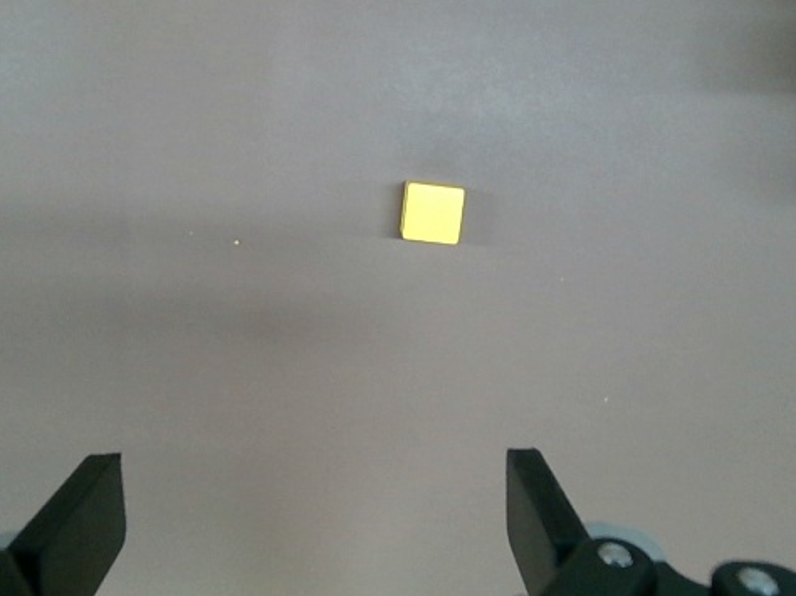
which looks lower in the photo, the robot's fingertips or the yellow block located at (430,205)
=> The robot's fingertips
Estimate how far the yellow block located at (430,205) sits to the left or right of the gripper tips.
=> Right: 0.078 meters
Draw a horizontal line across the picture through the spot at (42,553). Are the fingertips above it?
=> Yes
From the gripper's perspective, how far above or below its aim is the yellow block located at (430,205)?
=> Up: 0.030 meters
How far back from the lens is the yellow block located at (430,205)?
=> 0.568 meters
